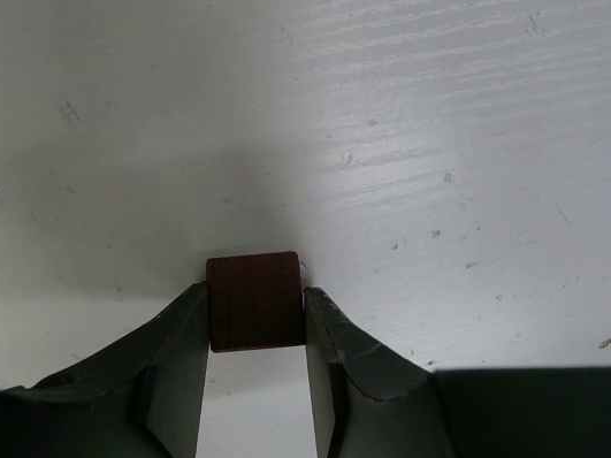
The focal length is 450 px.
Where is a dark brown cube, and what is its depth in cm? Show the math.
Position in the image: (256, 313)
Edge pixels: (251, 256), (258, 348)
Size in pixels = √((258 − 251)² + (348 − 256)²) = 92 px
Real size ≈ 3.0 cm
Distance from the camera = focal length × real size ÷ size in pixels = 450 × 3.0 ÷ 92 = 14.7 cm
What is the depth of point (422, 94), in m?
0.117
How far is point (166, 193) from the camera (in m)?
0.129
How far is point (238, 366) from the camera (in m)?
0.173
